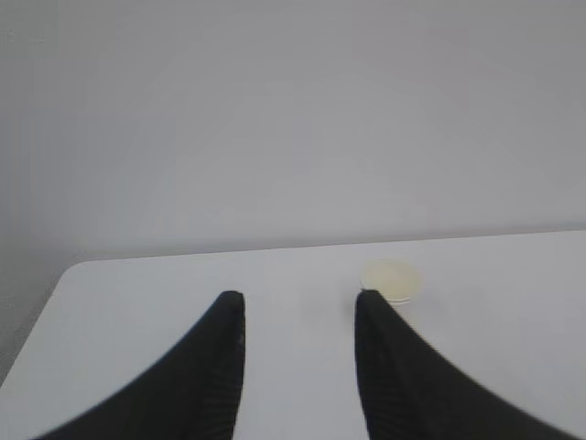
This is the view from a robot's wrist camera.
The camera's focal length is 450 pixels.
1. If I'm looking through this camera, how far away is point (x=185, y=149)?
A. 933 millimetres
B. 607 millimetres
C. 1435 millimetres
B. 607 millimetres
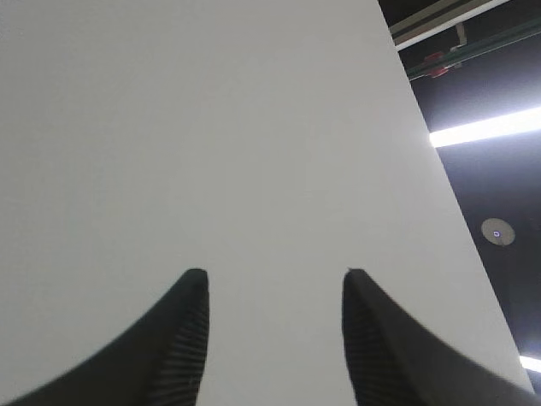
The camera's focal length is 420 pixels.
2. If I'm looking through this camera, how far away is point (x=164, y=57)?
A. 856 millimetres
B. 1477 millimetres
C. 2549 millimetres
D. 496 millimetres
D. 496 millimetres
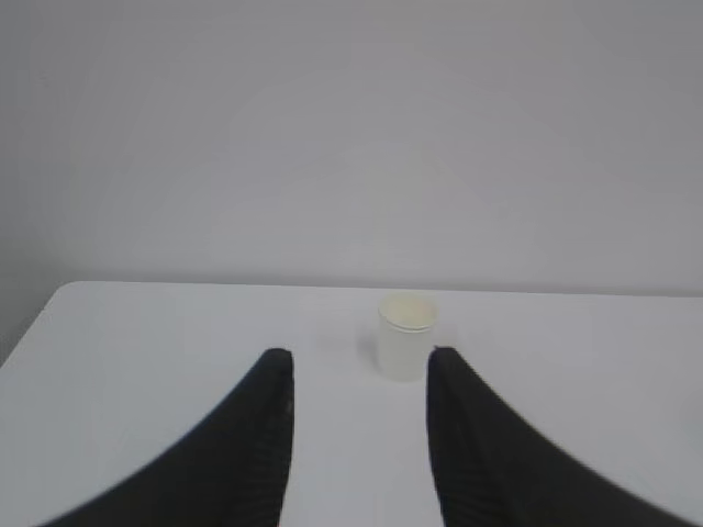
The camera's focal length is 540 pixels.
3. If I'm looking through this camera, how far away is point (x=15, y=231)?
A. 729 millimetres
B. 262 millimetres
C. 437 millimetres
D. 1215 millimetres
A. 729 millimetres
